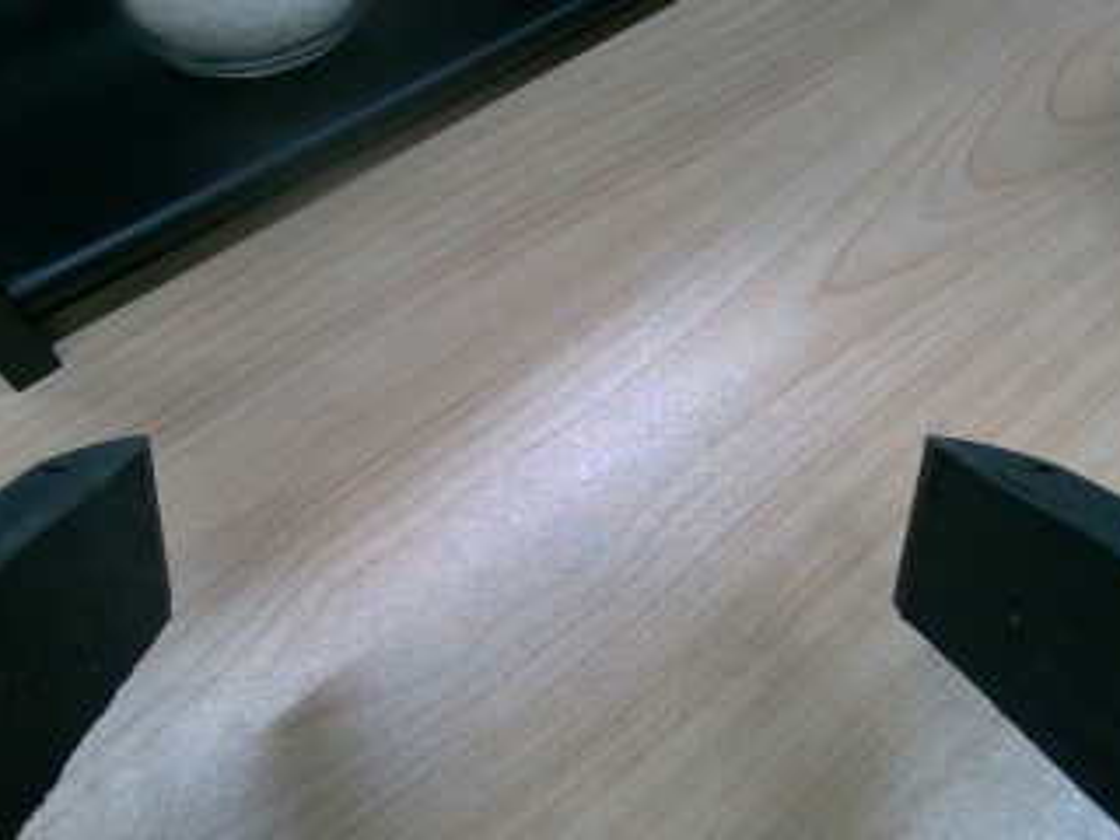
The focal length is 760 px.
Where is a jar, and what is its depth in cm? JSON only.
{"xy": [229, 40], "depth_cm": 17.7}
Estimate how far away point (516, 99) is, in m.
0.19
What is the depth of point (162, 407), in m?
0.14
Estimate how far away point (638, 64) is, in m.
0.20
